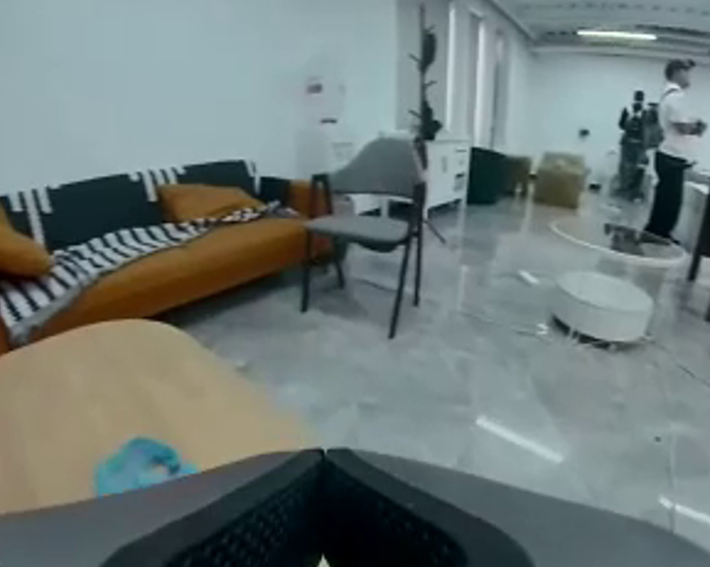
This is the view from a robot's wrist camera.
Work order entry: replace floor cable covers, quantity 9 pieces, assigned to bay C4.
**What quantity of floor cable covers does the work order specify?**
9 pieces.

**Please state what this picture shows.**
The picture shows a bright indoor room with seating, tables and people in the background, viewed from just behind a dark gripper.

**How far apart are the spot at (600, 13) and the spot at (138, 467) in real space, point to point (cm)?**
671 centimeters

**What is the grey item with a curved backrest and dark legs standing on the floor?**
A chair.

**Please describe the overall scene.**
The scene is a spacious room with pale walls and a glossy grey tiled floor. An orange sofa with a striped throw stands along the left wall, with a wooden surface in the foreground and a chair near the centre. On the right are a round glass table, a low white round object and people standing further back.

